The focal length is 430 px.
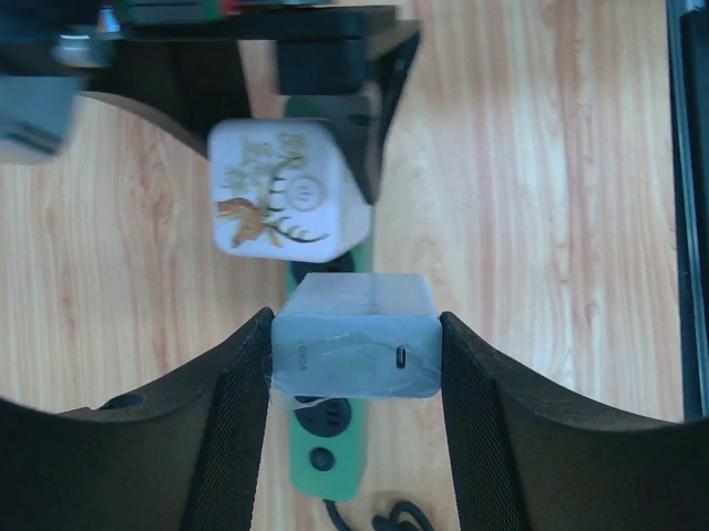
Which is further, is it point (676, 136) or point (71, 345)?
point (71, 345)

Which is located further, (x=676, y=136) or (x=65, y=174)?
(x=65, y=174)

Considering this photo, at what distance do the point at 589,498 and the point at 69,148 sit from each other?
1.285ft

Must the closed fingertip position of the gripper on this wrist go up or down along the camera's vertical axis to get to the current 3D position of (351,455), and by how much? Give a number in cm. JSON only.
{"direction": "down", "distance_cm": 9.4}

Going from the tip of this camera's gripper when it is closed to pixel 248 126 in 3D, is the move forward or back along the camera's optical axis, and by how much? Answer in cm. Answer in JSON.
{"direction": "forward", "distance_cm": 1.9}

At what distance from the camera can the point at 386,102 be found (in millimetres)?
161

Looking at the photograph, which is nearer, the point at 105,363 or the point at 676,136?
the point at 676,136

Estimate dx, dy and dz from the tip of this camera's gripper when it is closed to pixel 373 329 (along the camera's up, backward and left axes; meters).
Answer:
(0.002, 0.013, -0.005)

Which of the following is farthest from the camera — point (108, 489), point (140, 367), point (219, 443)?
point (140, 367)

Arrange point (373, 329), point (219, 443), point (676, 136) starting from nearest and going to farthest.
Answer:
point (219, 443) → point (373, 329) → point (676, 136)

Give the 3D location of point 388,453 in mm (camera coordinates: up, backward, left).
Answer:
(-131, -306, -19)

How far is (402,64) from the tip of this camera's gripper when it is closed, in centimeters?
10.1

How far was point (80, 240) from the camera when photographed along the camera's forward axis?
0.327 m

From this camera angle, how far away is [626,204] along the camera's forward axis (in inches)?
11.37

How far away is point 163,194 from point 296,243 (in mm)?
196

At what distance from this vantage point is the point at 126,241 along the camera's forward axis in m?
0.324

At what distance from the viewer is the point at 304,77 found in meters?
0.101

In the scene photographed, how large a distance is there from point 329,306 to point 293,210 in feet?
0.154

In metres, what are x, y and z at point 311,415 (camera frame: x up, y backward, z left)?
(-0.089, -0.262, 0.031)

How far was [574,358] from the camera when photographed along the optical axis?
0.293m

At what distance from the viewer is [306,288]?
0.166m

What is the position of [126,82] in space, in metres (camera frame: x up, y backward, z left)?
(0.060, -0.137, 0.075)

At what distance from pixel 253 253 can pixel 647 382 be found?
0.274 meters

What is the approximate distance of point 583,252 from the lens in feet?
0.958

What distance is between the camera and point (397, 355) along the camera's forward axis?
136 millimetres

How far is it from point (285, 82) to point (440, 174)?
21.2 cm

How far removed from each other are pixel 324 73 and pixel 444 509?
30.4cm
